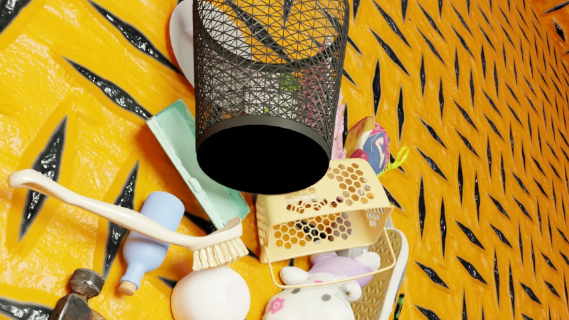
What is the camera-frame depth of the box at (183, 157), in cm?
80.6
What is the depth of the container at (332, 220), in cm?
87.9
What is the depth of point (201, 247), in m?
0.629
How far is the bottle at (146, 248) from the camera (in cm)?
71.4
